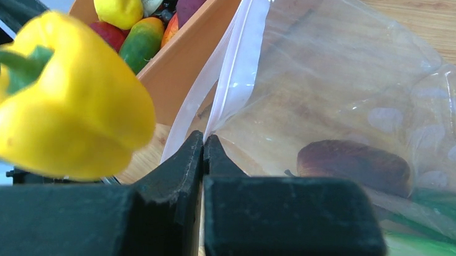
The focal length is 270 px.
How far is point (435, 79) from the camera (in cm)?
28.6
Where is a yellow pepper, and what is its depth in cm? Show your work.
Location: (56, 100)
Opposite edges: (3, 159), (113, 50)
Apparent size = sqrt((113 - 3)^2 + (159 - 50)^2) = 155 px
Physical size ≈ 6.4 cm
Depth = focal length * physical size / apparent size = 270 * 6.4 / 155 = 11.1 cm
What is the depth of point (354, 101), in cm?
32.5
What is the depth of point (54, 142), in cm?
11.0
